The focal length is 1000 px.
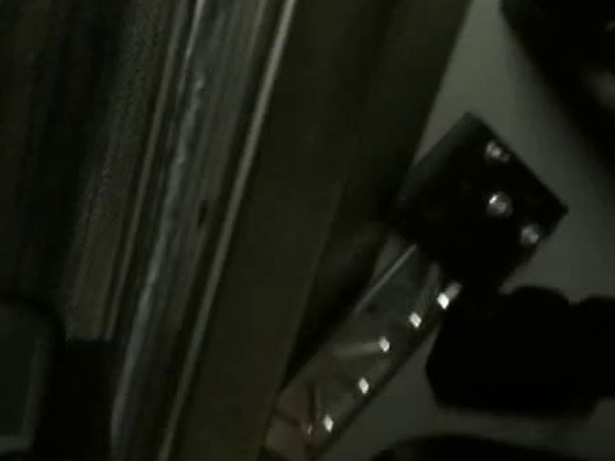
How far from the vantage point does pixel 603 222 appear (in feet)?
0.74

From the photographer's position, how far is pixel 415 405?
24.1 centimetres

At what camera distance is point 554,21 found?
0.684 feet

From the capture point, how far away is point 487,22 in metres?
0.22

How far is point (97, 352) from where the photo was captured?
146 mm
